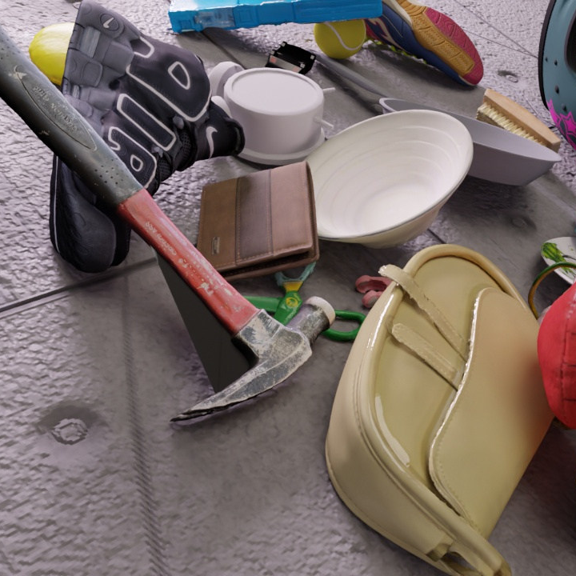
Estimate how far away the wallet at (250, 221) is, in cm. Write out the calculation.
Endpoints: (197, 239), (315, 214)
True span ≈ 10.1 cm
Apparent span = √((315 − 197)² + (239 − 214)²) = 121 px
Focal length ≈ 730 px
Depth = focal length × true span ÷ apparent span = 730 × 10.1 ÷ 121 = 60.9 cm
